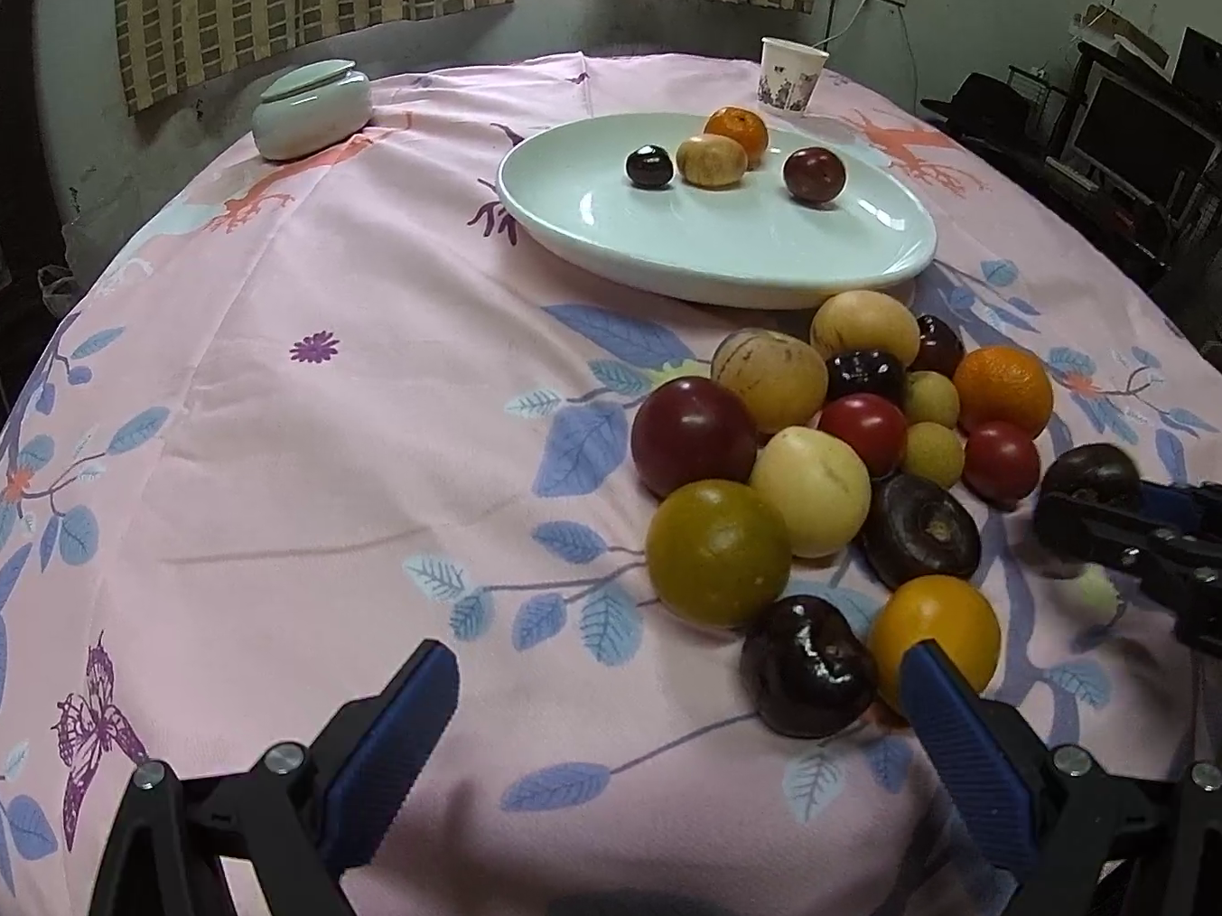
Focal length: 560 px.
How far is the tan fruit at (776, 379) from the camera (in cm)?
19.3
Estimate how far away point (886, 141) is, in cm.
45.4
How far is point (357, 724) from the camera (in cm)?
7.5
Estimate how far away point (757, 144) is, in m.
0.338
